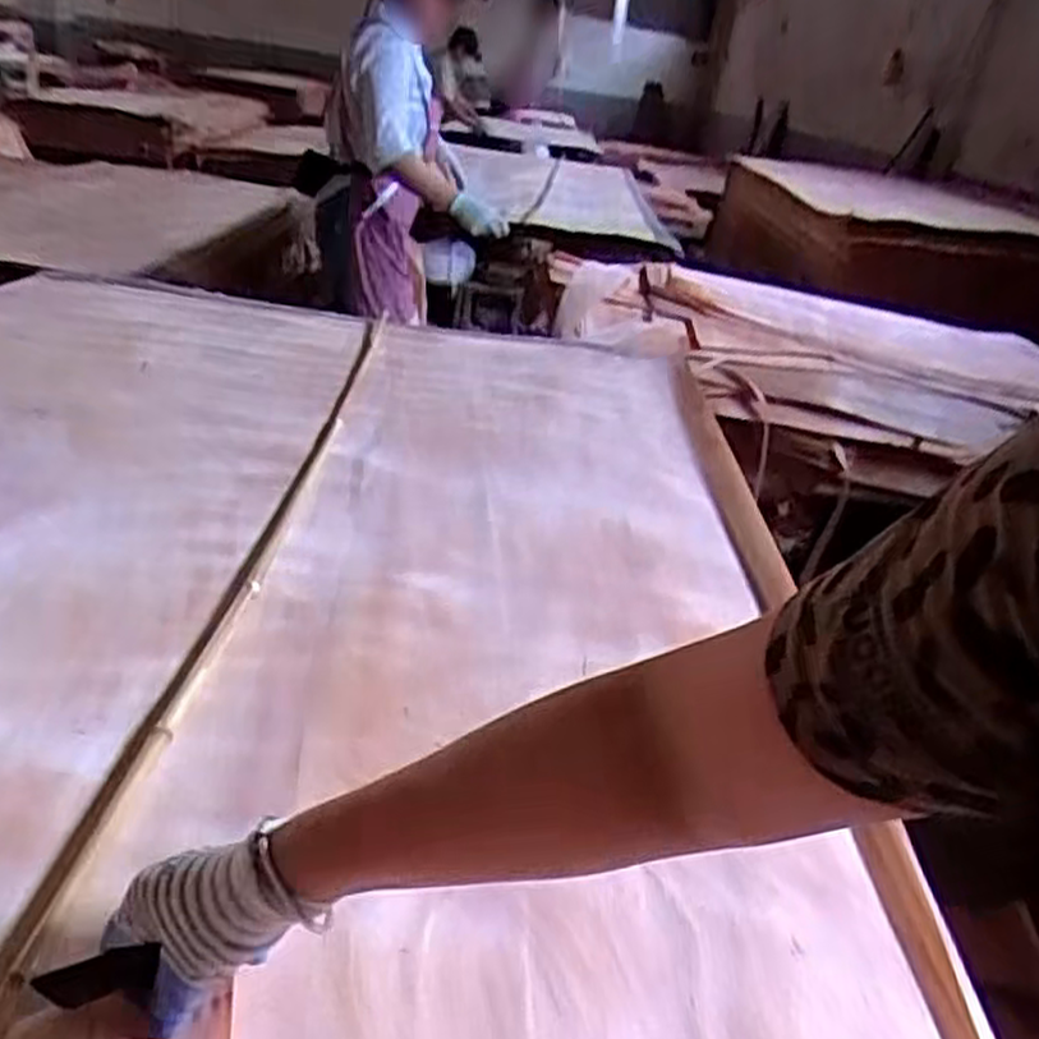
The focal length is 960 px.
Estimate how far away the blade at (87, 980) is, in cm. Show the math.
Edges: (29, 983), (157, 972)
Physical size ≈ 6.6 cm
Apparent size = √((157 − 29)² + (983 − 972)²) = 128 px
Depth = focal length × physical size / apparent size = 960 × 6.6 / 128 = 49.5 cm
